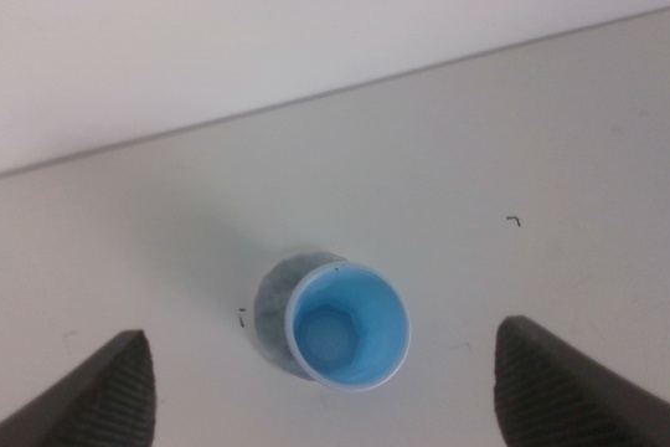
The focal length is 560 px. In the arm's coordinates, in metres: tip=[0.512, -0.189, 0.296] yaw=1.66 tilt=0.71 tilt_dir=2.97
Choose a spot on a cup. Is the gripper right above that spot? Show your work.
Cup: pixel (330, 311)
Where the gripper would land: (236, 399)
Error right in the image ≈ 0.064 m
Error up in the image ≈ 0.057 m
Image right, in the arm's axes = (cos(yaw), sin(yaw)) = (cos(1.66), sin(1.66)) = (-0.089, 0.996)
Image up, in the arm's axes = (-sin(yaw), cos(yaw)) = (-0.996, -0.089)
Move = error right × image right + error up × image up = 0.064 × (-0.089, 0.996) + 0.057 × (-0.996, -0.089) = (-0.062, 0.059) m
New position = tip + move = (0.512, -0.189) + (-0.062, 0.059) = (0.450, -0.130) m
Distance to move = √((-0.062)² + 0.059²) = 0.086 m
Lined up (within 0.02 m)? 0.086 ≥ 0.02, so no
